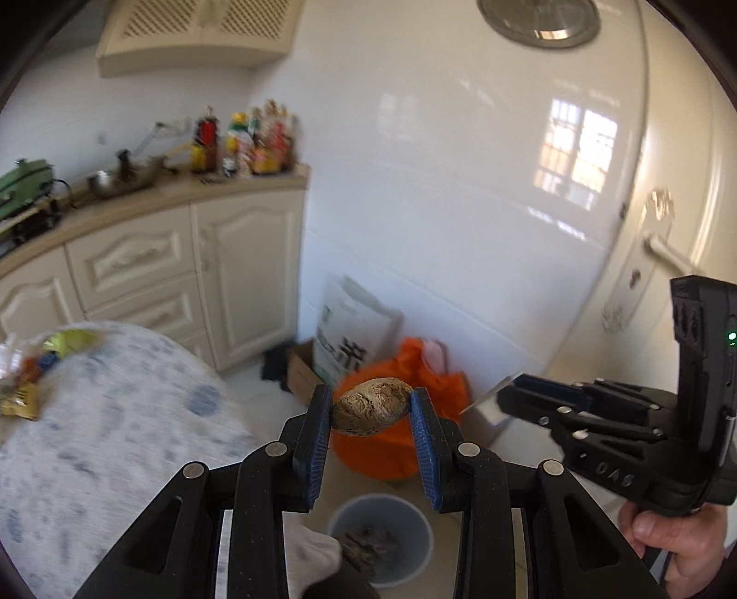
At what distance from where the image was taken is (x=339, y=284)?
2.806 feet

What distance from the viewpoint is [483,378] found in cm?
70.3

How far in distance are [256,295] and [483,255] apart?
0.783 meters

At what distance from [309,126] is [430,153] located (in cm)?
48.7

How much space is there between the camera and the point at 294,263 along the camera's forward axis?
1068 millimetres

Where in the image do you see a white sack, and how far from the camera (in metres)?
(355, 327), 0.820 metres

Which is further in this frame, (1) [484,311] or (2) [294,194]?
(2) [294,194]

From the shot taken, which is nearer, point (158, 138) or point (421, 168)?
point (421, 168)

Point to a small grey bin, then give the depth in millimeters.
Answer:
[383, 537], 667 millimeters

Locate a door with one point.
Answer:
(668, 231)

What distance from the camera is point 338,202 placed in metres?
0.844

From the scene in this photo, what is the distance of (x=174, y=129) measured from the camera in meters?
0.808

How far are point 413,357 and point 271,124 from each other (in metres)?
0.862

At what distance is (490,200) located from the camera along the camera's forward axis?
0.540 meters

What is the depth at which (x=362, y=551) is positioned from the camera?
2.050 feet

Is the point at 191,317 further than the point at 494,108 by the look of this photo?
Yes

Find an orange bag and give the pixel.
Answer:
(406, 443)

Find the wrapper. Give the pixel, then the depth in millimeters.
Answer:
[491,396], 170 millimeters

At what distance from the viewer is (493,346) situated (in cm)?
65.7

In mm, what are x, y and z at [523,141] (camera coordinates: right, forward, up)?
(311, 438, 362)

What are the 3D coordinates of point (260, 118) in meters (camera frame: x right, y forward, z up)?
(-0.366, 0.755, 0.687)

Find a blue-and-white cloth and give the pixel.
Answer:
(106, 443)

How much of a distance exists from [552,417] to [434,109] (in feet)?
2.240
